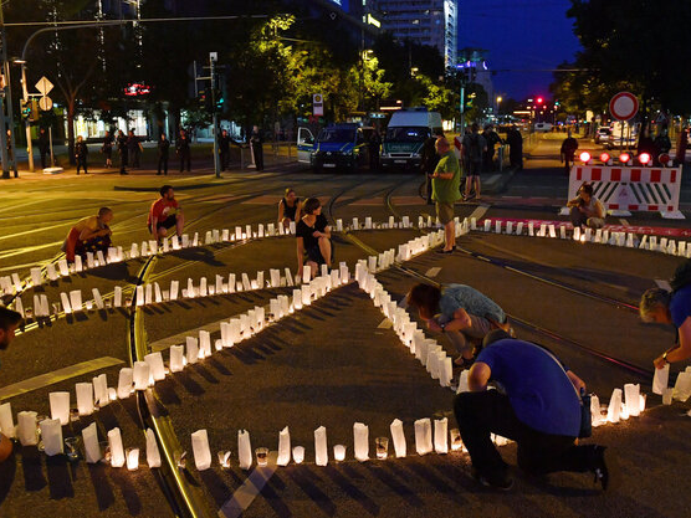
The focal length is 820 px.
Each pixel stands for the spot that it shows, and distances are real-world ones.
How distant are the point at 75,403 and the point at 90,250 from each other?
6.41 metres

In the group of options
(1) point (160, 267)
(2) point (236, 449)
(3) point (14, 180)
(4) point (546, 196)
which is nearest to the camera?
(2) point (236, 449)

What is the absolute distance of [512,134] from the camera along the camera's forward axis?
120ft

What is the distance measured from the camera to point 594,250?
13.5 meters

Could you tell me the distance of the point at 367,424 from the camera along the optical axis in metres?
5.78

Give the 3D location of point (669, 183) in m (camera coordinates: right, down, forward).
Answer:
(7.19, -1.68, 18.11)

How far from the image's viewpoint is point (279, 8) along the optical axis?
53616 millimetres

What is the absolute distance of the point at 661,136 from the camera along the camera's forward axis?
108 feet

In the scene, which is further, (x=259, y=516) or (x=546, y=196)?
(x=546, y=196)

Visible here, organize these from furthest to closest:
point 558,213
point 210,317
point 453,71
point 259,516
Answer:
point 453,71 → point 558,213 → point 210,317 → point 259,516

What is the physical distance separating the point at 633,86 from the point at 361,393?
149 ft

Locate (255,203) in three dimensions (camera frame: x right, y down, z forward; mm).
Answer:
(-2376, -1475, 21638)

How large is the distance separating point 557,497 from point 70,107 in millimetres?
39827

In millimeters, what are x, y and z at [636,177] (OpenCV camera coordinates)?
(6532, -1838, 18286)

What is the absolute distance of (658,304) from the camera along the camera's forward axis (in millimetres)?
5266

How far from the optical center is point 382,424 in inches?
228

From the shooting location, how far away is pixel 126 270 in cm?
1198

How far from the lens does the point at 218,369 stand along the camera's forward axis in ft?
23.2

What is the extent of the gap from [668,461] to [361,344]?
3.32m

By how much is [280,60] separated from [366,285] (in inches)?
1561

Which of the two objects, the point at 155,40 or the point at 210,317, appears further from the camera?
the point at 155,40

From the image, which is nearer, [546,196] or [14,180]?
[546,196]

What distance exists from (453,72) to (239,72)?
38.0 ft
